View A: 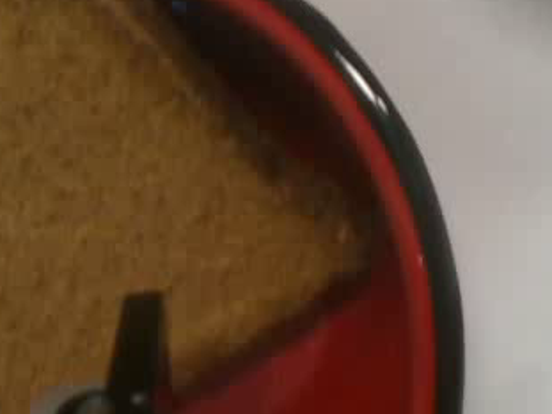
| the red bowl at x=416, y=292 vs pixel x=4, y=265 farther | Pixel x=4, y=265. |
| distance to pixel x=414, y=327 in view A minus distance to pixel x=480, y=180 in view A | -1.9 in. |
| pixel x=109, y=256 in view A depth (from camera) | 8.4 in. |
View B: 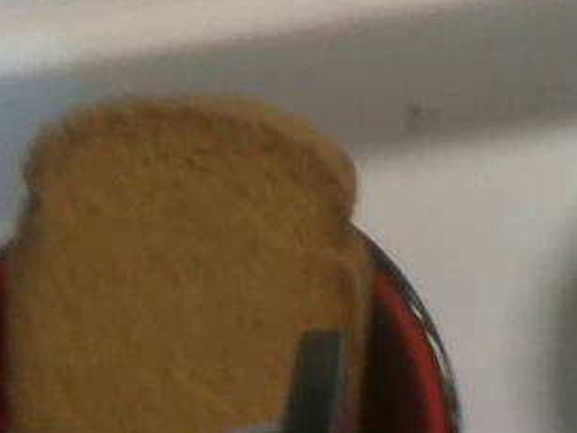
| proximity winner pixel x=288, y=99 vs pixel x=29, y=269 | Pixel x=29, y=269. |
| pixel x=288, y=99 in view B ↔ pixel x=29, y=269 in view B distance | 4.3 in. |
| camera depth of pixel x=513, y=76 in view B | 14.8 in. |
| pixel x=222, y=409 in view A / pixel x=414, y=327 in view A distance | 3.1 in. |
